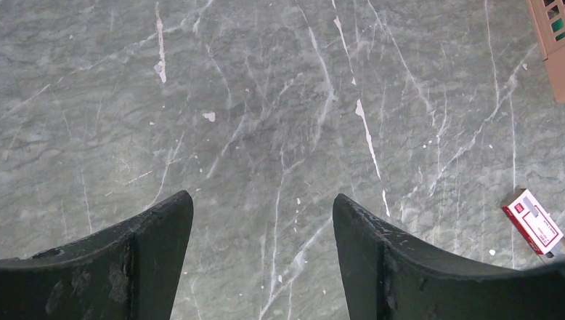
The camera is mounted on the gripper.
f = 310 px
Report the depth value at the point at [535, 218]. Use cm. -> 37.7 cm
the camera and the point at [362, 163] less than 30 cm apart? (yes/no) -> no
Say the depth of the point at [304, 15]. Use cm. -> 40.1 cm
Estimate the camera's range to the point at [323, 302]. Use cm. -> 32.6 cm
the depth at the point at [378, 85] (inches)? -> 15.6 in
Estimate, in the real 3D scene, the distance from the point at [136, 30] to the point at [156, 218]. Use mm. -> 331 mm
